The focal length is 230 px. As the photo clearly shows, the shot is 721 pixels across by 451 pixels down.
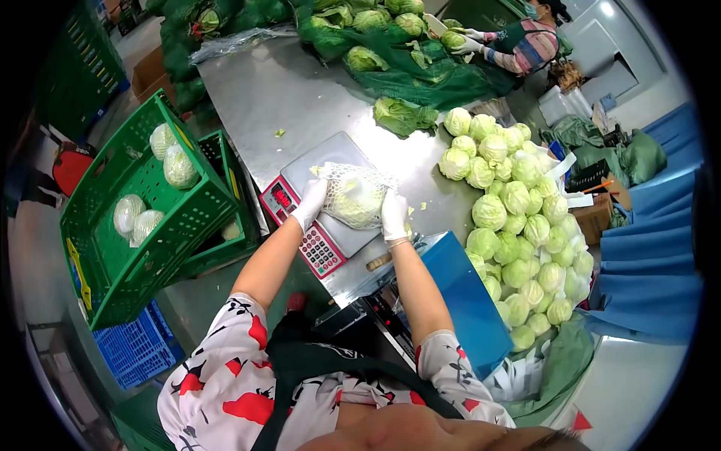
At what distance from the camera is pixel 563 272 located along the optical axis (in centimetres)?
69.1

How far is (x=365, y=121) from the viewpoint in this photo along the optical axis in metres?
0.779

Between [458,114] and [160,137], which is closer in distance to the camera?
[160,137]

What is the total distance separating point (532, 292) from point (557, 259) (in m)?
0.229

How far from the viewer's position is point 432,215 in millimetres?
784

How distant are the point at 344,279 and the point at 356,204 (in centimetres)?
28.1

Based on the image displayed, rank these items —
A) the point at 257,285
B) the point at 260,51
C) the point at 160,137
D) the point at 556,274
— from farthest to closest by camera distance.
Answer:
the point at 260,51 > the point at 556,274 > the point at 160,137 > the point at 257,285

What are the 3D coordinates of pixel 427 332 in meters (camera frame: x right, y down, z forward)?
(0.137, 0.206, 0.393)

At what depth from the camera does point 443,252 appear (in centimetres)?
57.2

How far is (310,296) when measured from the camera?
1329 millimetres

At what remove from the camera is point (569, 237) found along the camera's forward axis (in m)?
0.681

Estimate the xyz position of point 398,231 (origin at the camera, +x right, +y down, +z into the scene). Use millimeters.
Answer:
(93, 16, 501)

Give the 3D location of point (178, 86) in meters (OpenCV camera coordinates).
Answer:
(-0.944, -0.726, 0.783)

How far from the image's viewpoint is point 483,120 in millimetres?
704

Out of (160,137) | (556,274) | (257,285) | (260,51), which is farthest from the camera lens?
(260,51)

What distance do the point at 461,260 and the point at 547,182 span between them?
555mm

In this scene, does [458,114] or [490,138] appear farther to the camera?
[458,114]

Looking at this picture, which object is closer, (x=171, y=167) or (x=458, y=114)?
(x=171, y=167)

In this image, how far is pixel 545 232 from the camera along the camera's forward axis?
26.30 inches

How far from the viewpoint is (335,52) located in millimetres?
701

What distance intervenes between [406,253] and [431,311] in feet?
0.432

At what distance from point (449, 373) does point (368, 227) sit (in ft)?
1.256

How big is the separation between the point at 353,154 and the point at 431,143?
373 mm
